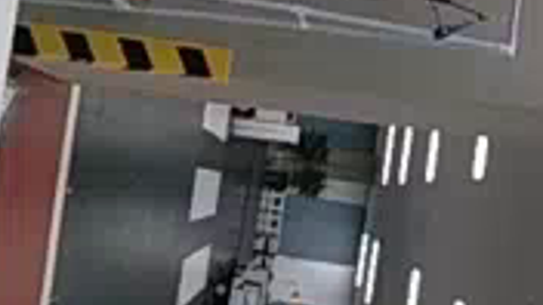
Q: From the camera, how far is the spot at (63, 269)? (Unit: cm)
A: The camera is 320.4 cm from the spot at (63, 269).
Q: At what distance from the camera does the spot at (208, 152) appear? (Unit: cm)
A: I'd estimate 738.8 cm.
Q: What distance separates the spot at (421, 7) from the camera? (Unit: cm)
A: Depth: 204.0 cm.
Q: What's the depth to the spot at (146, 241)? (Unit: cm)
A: It's about 489.9 cm away.
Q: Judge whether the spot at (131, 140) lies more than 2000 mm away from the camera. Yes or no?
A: Yes
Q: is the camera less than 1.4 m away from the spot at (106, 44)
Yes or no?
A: No
